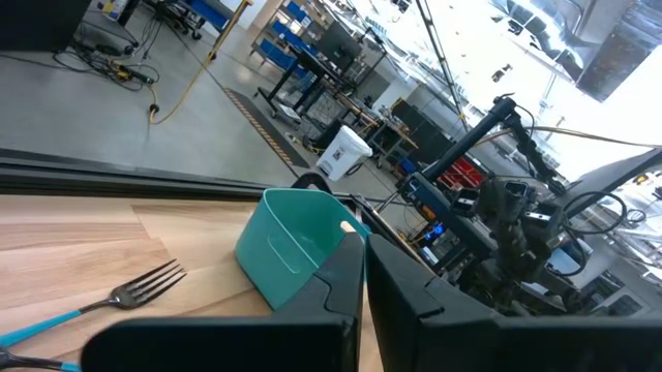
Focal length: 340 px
Q1. Suppose someone mistakenly exchanged the positions of the teal-handled fork at (129, 296) and the teal fork handle at (24, 334). Would the teal-handled fork at (129, 296) end up on the left or right of the teal fork handle at (24, 334) from this camera's view?
A1. left

Q2. Of the two sideways gaps around the teal fork handle at (24, 334), is the gap to the left border the smaller one?
A2. yes

